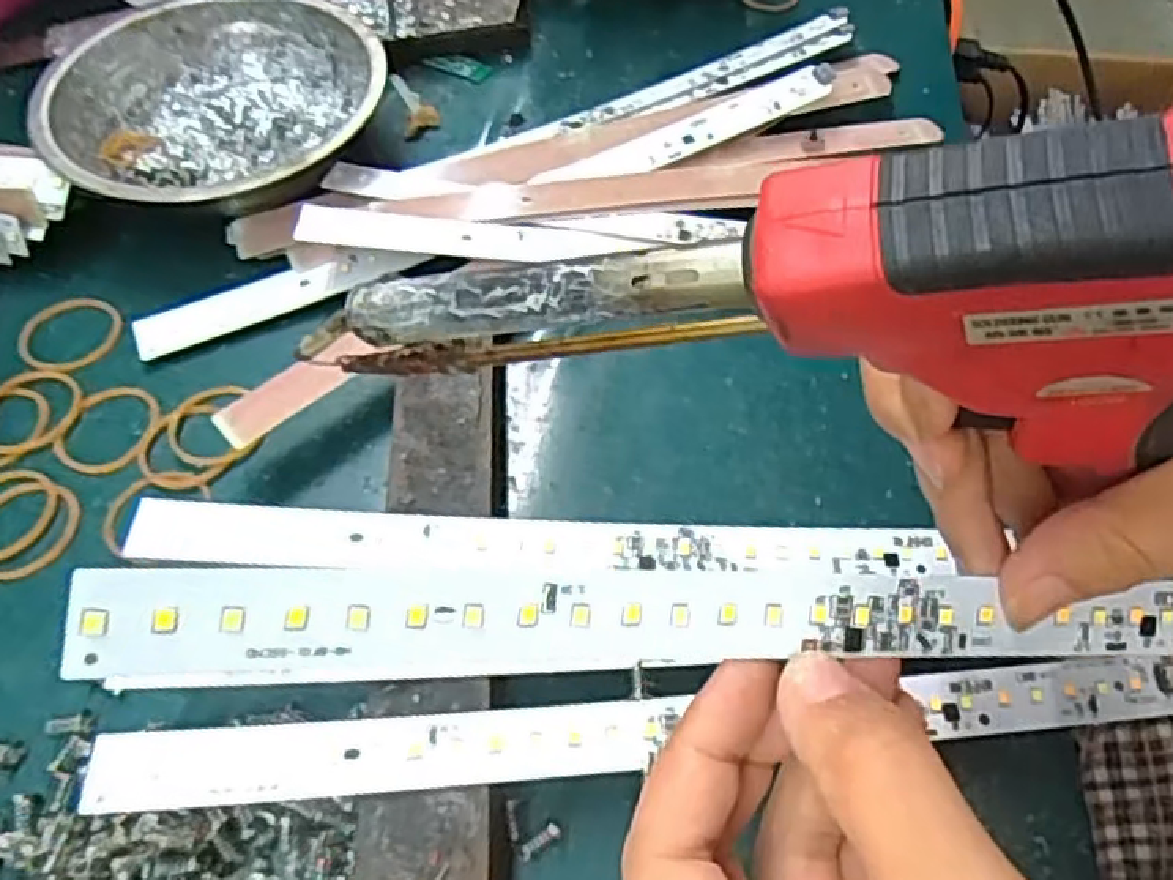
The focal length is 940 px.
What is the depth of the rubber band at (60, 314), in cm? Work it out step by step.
Opposite edges: (20, 358), (121, 314)
Actual size ≈ 4.0 cm
Size in pixels = √((121 − 20)² + (358 − 314)²) = 110 px
Depth = focal length × actual size / size in pixels = 940 × 4.0 / 110 = 34.2 cm
